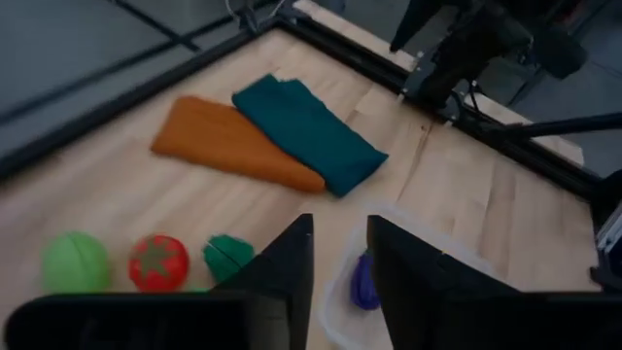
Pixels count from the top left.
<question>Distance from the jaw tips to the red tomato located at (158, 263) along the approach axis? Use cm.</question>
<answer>~14.8 centimeters</answer>
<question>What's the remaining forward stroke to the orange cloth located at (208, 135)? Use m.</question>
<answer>~0.338 meters</answer>
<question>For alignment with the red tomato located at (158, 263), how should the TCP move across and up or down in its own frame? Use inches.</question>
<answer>6.0 inches left, 4.7 inches down</answer>
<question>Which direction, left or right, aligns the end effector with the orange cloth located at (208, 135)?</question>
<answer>left</answer>
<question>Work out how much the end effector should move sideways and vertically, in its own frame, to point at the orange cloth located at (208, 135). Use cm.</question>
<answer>15.8 centimeters left, 4.0 centimeters down</answer>
